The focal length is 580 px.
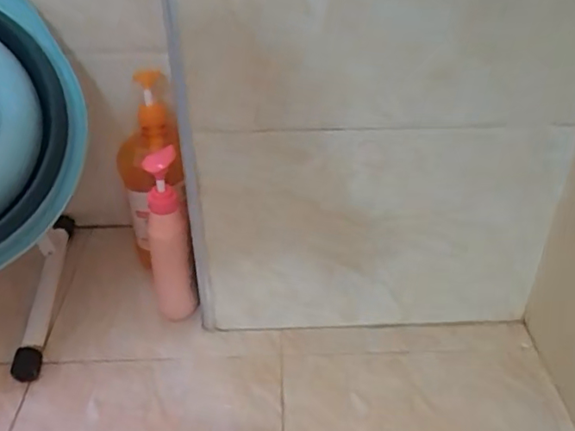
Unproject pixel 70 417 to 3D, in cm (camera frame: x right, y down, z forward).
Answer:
(-23.9, 22.3, 63.5)

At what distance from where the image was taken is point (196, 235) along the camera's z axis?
0.66m

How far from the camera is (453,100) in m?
0.57

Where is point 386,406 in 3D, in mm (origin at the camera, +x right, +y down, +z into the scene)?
(111, 214, 645)

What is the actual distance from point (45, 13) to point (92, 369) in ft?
1.50

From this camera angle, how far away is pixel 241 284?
693 mm

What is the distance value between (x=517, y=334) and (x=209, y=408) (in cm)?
38.9

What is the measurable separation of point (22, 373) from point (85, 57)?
407 mm

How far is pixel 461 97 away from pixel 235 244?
0.947 ft

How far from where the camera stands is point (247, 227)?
0.65 metres

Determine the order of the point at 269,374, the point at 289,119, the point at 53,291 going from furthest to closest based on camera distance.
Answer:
the point at 53,291 > the point at 269,374 > the point at 289,119

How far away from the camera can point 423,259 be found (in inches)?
26.21

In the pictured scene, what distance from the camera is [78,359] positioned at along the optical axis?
0.71 m

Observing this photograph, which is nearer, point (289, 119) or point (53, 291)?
point (289, 119)

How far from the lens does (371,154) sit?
0.60 meters

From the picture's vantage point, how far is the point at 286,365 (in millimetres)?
700

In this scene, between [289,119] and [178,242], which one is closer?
[289,119]

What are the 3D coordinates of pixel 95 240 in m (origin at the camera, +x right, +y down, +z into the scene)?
(-0.305, 0.039, 0.914)

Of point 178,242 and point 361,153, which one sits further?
point 178,242

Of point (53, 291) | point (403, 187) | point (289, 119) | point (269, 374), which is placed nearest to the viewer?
point (289, 119)

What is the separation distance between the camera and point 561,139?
603mm

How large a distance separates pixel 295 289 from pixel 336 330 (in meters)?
0.09

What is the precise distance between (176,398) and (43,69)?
0.41 meters
